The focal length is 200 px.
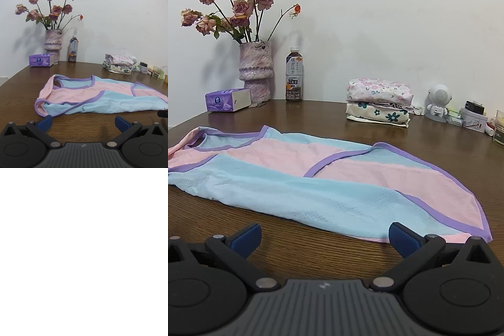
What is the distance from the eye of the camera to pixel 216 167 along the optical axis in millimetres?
246

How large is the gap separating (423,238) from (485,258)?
3.9 cm

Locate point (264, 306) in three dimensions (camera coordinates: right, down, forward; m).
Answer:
(-0.019, 0.037, 0.042)

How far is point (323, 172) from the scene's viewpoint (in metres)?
0.28

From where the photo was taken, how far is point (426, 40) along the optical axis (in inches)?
22.31

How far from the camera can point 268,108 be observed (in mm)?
609

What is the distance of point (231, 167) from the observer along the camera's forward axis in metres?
0.25

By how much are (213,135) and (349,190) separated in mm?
332

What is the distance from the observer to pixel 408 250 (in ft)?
0.35

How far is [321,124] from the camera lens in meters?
0.47

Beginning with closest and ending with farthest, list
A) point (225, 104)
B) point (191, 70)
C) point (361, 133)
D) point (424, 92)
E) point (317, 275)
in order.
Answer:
point (317, 275) → point (361, 133) → point (225, 104) → point (424, 92) → point (191, 70)

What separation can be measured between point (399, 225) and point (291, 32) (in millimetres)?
790

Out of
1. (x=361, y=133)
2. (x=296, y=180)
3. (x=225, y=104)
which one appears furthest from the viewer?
(x=225, y=104)

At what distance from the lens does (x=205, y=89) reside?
80.6cm

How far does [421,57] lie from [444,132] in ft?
1.02

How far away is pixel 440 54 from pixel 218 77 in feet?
3.14

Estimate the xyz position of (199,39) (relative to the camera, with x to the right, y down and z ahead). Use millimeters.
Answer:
(-673, -660, 675)

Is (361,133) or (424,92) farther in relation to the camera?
(424,92)

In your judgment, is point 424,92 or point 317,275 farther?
point 424,92

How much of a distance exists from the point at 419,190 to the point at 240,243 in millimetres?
226

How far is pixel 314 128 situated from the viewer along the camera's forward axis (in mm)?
444

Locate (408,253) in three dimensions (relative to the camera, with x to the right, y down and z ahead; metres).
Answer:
(0.043, 0.050, 0.106)

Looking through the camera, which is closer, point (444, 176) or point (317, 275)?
point (317, 275)
